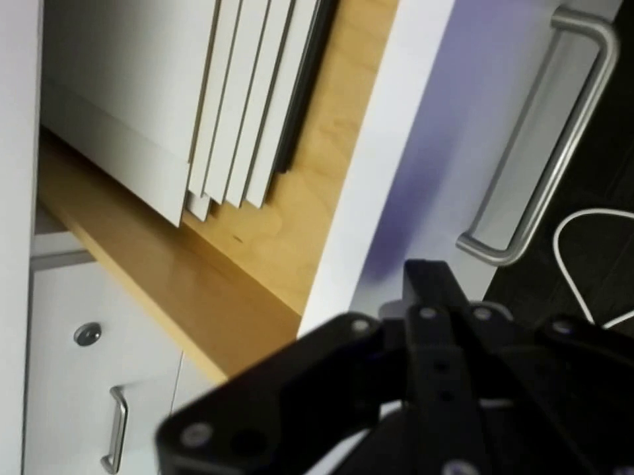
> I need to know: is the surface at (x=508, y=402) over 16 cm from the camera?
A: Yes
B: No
B
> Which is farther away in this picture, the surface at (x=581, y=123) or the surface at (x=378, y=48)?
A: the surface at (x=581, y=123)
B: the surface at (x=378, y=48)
B
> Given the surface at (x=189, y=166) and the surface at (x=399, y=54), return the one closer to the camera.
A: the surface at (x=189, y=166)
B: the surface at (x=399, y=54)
B
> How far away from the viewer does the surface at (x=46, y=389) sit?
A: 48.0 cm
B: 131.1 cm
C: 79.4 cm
A
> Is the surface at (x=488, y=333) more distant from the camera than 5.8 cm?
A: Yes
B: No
A
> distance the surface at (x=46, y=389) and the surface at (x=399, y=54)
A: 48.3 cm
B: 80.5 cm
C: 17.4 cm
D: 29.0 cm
A
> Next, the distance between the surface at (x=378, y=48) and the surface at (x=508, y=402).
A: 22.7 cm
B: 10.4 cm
A
